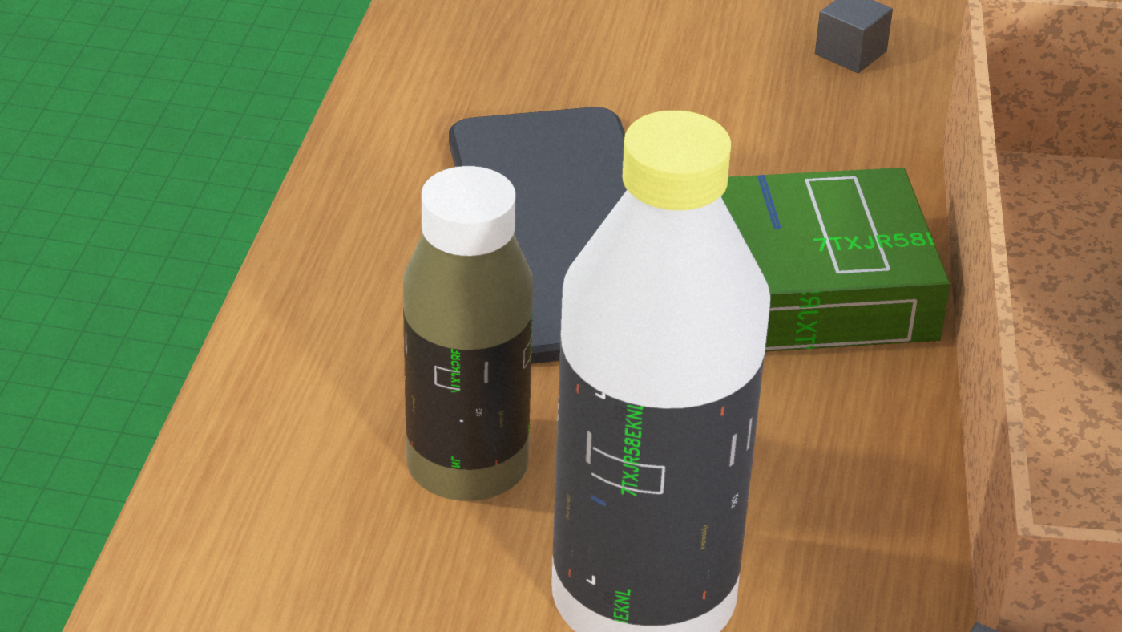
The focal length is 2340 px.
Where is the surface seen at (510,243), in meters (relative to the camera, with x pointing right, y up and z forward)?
(-0.016, 0.023, 0.753)

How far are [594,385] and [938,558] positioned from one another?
168mm

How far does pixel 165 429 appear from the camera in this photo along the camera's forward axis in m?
0.827

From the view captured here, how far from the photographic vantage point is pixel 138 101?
7.989 ft

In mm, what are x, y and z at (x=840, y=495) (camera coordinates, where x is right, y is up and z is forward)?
(97, -62, 812)

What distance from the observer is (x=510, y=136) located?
95.3 cm

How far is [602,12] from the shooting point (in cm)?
104.1

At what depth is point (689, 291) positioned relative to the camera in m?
0.666

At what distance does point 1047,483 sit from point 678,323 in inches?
8.19

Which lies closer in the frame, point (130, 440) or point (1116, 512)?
point (1116, 512)

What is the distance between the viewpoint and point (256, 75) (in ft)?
8.126

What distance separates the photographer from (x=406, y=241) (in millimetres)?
912

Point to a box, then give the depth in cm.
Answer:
(841,257), 86.5 cm

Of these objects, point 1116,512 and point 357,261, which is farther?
point 357,261

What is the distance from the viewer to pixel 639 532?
2.349 feet

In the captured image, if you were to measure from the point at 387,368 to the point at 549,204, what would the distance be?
10.7 cm

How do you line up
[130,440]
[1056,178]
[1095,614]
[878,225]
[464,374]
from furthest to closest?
[130,440]
[1056,178]
[878,225]
[464,374]
[1095,614]
